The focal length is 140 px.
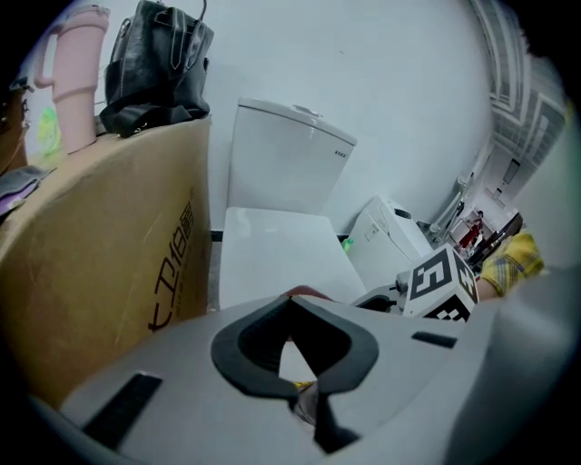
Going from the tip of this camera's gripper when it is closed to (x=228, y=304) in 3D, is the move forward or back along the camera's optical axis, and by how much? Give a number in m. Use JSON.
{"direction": "forward", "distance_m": 0.107}

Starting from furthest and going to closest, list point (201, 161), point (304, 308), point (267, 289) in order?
point (201, 161) → point (267, 289) → point (304, 308)

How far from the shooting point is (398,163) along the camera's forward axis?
2.250 feet

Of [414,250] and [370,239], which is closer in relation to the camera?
[414,250]

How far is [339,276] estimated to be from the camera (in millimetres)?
353

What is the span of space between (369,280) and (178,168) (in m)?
1.001

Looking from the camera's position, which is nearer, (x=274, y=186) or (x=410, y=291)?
(x=410, y=291)

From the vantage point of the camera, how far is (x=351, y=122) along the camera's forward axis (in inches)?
18.94

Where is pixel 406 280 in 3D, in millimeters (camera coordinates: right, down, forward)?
(149, 63, 139)

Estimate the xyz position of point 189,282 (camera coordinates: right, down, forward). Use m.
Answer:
(-0.270, 0.140, 0.309)

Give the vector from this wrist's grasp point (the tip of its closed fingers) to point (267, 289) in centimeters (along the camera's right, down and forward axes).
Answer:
(-5.3, 6.5, 15.5)

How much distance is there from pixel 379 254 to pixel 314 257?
57.2 centimetres

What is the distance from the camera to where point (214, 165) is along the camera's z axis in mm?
483

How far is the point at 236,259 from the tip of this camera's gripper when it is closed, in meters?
0.214

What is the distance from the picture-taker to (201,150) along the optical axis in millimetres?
351

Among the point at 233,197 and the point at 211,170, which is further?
the point at 211,170

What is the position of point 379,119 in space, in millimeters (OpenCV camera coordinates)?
(438, -543, 483)

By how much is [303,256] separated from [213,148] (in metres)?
0.507

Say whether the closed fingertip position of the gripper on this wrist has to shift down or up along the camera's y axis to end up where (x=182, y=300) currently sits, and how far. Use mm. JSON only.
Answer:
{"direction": "down", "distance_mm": 107}

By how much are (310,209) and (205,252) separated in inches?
19.21

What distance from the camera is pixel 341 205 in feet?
2.727

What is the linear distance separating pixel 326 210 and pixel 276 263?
611 mm

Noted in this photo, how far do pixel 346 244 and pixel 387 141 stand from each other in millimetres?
670

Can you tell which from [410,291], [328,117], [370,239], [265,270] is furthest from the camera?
[370,239]

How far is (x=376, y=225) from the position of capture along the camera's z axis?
73.3 centimetres

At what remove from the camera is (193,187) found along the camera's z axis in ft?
1.111

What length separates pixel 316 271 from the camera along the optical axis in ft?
1.111
